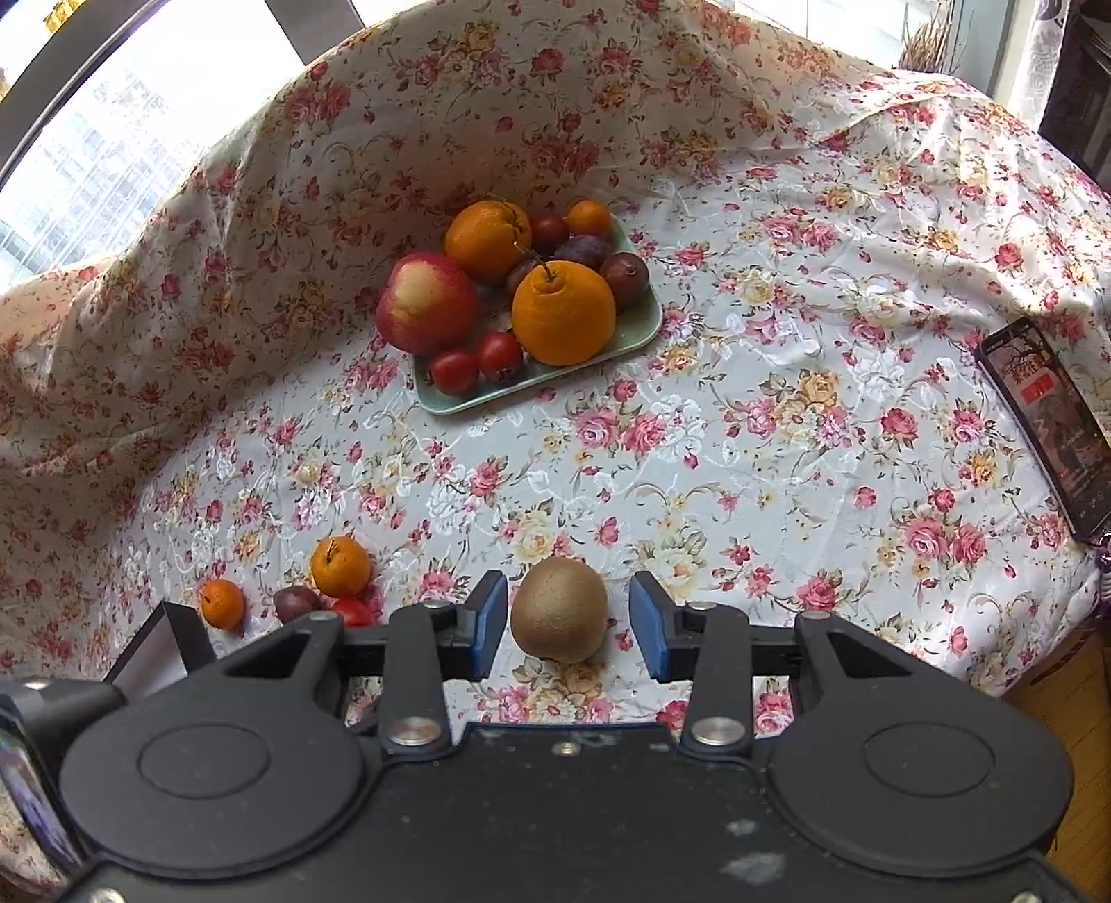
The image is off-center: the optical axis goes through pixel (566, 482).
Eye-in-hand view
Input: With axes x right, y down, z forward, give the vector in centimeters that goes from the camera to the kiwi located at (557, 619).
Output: [-0.7, 8.4, 25.9]
